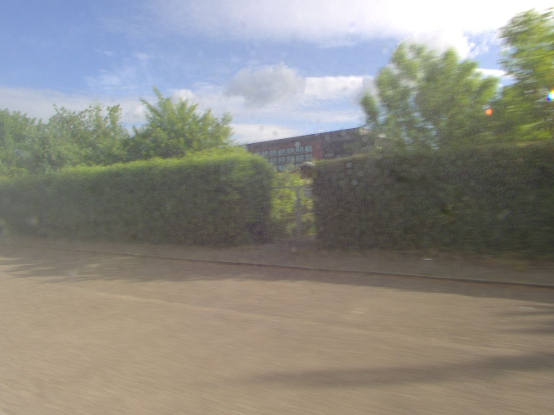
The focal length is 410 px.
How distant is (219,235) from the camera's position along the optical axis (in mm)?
10812

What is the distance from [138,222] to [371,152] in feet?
23.4

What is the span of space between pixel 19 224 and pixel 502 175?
17.4m

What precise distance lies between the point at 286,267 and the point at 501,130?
5463 mm

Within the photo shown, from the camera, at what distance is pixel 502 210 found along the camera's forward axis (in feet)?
24.6

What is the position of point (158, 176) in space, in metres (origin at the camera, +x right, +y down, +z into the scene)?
(-3.32, -0.83, 11.54)

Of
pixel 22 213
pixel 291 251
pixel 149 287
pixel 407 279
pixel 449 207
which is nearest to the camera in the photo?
pixel 407 279

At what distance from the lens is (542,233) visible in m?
7.10

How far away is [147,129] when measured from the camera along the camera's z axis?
59.9 feet

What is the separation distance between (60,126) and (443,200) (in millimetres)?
28634

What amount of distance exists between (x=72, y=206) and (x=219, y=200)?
6.83 metres

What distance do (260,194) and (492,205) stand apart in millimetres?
5794

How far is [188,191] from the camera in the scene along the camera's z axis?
36.9ft

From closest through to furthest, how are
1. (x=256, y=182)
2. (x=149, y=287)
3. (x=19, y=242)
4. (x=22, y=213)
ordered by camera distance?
(x=149, y=287) → (x=256, y=182) → (x=19, y=242) → (x=22, y=213)

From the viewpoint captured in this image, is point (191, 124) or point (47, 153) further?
point (47, 153)

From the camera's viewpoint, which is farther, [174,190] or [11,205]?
[11,205]

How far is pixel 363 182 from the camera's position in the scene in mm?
8818

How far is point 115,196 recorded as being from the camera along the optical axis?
502 inches

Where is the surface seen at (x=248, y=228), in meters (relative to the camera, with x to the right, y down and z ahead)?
(-0.80, 0.55, 11.43)

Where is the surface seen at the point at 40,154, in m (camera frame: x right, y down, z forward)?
(-14.75, -3.18, 25.80)

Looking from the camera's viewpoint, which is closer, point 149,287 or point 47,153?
point 149,287

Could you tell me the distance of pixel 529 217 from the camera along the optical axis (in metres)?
7.23

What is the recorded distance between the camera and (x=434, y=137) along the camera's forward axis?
437 inches
